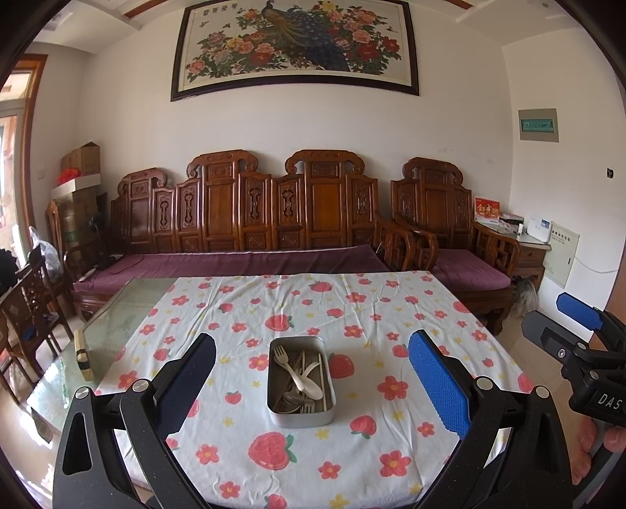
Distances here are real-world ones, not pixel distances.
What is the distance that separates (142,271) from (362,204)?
4.855 ft

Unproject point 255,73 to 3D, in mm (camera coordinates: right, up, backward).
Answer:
(-387, 1309, -1215)

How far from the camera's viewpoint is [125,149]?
1.33 meters

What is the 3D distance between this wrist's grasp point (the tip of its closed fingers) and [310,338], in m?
0.43

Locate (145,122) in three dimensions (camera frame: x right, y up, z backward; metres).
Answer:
(-1.294, 1.115, -1.272)

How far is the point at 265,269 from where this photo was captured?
1.27 meters

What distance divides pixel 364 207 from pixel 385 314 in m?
0.99

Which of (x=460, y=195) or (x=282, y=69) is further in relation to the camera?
(x=460, y=195)

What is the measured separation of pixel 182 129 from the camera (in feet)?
4.40

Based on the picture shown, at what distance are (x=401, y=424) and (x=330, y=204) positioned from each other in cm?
135.9

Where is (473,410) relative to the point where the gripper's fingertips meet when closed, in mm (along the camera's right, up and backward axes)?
(55, -14, 73)

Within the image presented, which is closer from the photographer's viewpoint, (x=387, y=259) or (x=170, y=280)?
(x=170, y=280)

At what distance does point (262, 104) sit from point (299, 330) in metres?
1.47

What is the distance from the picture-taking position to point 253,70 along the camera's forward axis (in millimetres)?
1202

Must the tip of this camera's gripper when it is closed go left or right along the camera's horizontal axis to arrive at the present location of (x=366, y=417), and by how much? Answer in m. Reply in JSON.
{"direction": "right", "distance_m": 0.103}

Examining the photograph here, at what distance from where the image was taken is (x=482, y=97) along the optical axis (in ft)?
4.11

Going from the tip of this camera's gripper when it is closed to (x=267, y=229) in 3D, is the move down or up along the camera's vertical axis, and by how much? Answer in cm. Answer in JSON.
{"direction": "up", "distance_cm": 27.4}

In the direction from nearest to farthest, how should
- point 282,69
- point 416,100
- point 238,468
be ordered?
1. point 238,468
2. point 282,69
3. point 416,100

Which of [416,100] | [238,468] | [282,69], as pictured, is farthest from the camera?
[416,100]

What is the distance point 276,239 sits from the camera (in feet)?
5.09

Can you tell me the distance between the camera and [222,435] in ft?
1.11

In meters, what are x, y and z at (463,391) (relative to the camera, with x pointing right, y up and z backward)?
(0.052, -0.043, -0.063)

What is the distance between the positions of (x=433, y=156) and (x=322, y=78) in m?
0.96

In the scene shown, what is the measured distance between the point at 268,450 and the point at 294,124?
1656 mm

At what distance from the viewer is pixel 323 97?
1326 mm

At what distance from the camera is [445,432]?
32.5 cm
